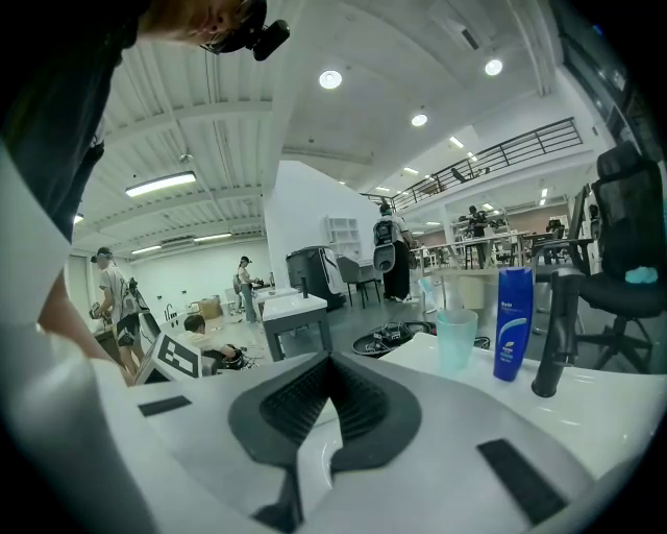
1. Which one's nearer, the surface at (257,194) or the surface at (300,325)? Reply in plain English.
The surface at (300,325) sits closer.
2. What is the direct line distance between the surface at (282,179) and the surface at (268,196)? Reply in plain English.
~77 cm
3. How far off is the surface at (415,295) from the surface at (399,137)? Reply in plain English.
approx 565 cm
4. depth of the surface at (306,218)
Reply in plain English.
318 cm or so.
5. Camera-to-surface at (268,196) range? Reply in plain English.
I'd say 242 cm.
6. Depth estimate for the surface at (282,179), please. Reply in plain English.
Looks like 289 cm.
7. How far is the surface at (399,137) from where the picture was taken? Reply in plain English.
Its depth is about 438 cm.
